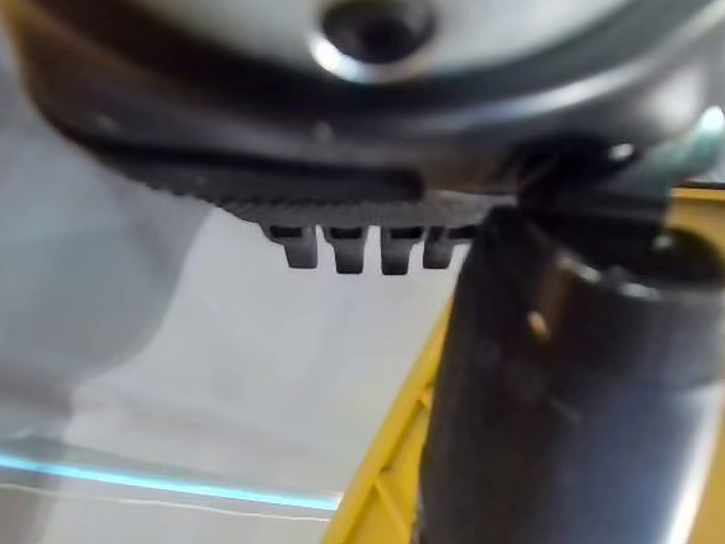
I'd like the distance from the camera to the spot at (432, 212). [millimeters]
Approximately 70 millimeters.

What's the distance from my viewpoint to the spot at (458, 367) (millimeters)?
Approximately 61 millimeters.

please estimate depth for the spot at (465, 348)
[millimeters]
Approximately 60 millimeters.

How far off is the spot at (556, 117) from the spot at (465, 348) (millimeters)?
Approximately 35 millimeters.

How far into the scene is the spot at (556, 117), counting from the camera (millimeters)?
Approximately 45 millimeters.

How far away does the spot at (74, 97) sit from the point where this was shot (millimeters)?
Approximately 44 millimeters.

